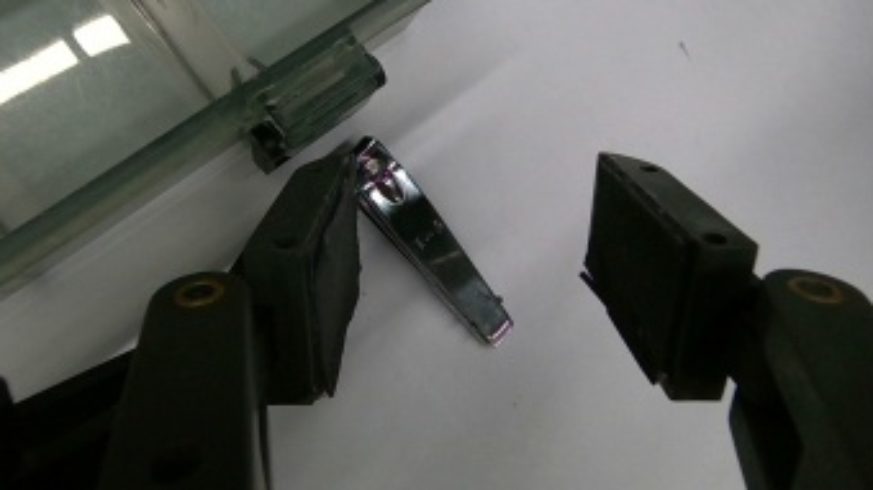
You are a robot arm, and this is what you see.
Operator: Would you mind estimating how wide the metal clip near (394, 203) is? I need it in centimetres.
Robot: 1.1
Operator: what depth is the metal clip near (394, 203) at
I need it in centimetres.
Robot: 12.0
